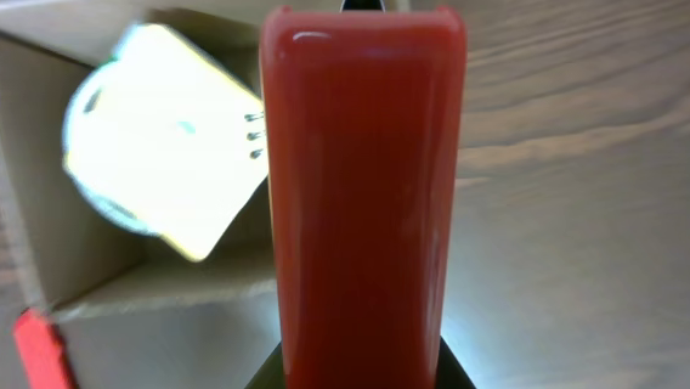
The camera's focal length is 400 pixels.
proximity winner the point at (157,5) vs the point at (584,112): The point at (157,5)
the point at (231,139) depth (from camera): 16.9 cm
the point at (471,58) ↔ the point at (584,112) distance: 8.8 cm
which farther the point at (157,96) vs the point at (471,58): The point at (471,58)
